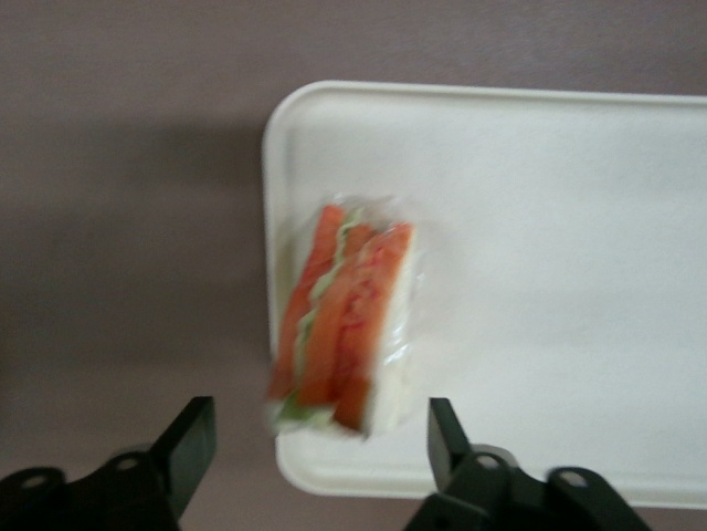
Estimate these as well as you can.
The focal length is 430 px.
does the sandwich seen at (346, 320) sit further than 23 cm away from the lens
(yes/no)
no

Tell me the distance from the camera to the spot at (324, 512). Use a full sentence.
The distance from the camera to the spot at (324, 512) is 32.6 cm.

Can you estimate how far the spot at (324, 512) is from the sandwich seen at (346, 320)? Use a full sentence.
The spot at (324, 512) lies at a distance from the sandwich seen at (346, 320) of about 22.2 cm.

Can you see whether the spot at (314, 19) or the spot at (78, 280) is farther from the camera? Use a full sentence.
Given the spot at (314, 19) and the spot at (78, 280), the farther one from the lens is the spot at (78, 280).

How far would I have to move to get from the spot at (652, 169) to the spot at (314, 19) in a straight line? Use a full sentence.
A string stretched from the spot at (652, 169) to the spot at (314, 19) would measure 19.1 cm.

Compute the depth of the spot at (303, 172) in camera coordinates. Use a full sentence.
Measured from the camera, the spot at (303, 172) is 22.9 cm away.

